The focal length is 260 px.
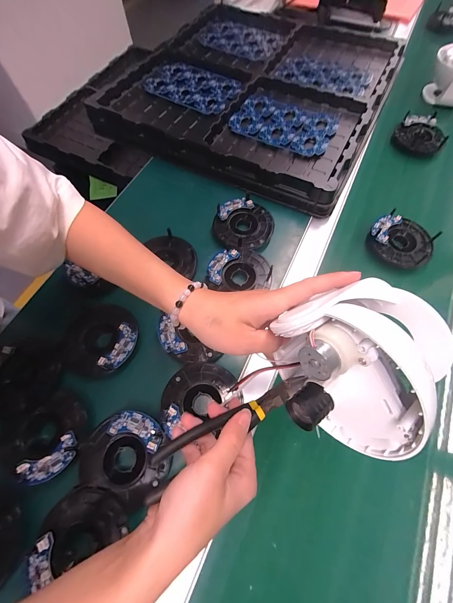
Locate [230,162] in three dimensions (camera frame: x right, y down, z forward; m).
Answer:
(0.008, -0.252, 0.476)

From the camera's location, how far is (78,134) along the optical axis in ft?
2.712

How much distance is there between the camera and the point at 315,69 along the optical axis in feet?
2.060

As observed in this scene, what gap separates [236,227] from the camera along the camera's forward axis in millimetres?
453

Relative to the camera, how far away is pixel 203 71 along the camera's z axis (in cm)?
61.0

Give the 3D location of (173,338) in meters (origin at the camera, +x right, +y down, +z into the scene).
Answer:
(-0.073, 0.050, 0.360)

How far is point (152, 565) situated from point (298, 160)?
58.1 cm

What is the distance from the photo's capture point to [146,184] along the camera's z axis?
0.519 m

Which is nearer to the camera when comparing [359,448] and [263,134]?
[359,448]

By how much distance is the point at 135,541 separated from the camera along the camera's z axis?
0.170 meters

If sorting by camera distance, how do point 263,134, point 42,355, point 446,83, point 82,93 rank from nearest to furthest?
1. point 42,355
2. point 263,134
3. point 446,83
4. point 82,93

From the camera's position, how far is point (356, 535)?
28.9 centimetres

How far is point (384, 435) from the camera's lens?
0.603 feet

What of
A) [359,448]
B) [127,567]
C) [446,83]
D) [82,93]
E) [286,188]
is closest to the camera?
[127,567]

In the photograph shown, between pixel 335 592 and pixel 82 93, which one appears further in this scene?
pixel 82 93

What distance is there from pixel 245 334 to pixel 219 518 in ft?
0.398

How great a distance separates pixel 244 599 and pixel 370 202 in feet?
2.100

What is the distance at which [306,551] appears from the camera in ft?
0.948

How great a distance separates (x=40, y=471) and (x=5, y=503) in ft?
0.187

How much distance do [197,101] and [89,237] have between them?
489mm

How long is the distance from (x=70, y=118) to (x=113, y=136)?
16.74 inches

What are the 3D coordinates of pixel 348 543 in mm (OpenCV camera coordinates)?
(134, 266, 288)

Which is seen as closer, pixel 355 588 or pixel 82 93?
pixel 355 588
